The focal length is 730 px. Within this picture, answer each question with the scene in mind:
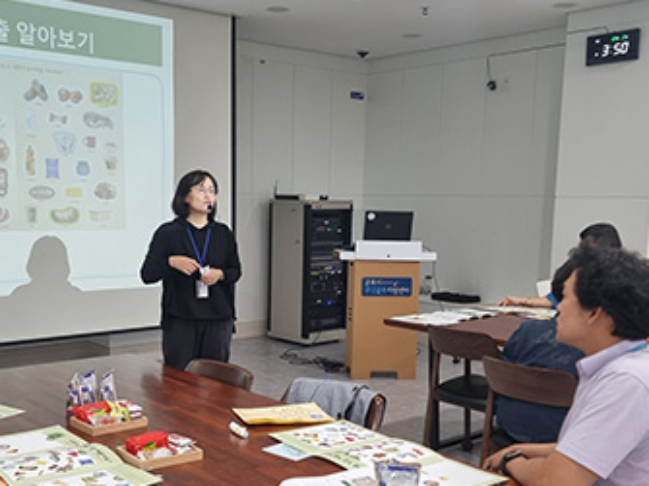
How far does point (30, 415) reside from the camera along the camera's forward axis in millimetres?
2273

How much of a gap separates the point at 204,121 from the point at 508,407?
395 centimetres

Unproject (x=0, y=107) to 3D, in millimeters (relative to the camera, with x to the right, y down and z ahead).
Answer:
(-2198, -918, 4891)

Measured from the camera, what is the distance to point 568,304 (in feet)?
6.38

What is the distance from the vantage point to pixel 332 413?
2.45 metres

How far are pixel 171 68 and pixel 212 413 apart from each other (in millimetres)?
4137

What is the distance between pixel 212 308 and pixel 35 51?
2.55 m

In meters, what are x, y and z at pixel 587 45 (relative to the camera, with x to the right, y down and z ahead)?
(2.17, -1.62, 6.39)

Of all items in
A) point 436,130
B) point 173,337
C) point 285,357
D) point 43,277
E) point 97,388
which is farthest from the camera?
point 436,130

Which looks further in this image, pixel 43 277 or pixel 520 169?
pixel 520 169

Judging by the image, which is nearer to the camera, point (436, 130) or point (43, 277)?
point (43, 277)

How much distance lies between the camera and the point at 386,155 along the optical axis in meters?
8.50

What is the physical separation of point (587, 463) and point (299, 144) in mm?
6557

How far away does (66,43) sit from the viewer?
5.23 m

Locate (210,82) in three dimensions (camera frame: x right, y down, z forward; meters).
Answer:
(-0.96, -1.33, 6.17)

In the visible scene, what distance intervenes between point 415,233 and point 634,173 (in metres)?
2.64

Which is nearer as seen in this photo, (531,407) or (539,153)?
(531,407)

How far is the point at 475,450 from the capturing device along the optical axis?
14.2 ft

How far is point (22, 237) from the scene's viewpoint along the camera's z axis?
5103 millimetres

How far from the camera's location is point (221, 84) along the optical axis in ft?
20.5

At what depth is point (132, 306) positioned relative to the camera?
5793mm

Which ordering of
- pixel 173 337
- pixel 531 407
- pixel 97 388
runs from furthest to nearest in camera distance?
pixel 173 337
pixel 531 407
pixel 97 388

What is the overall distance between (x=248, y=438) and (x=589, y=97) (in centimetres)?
528
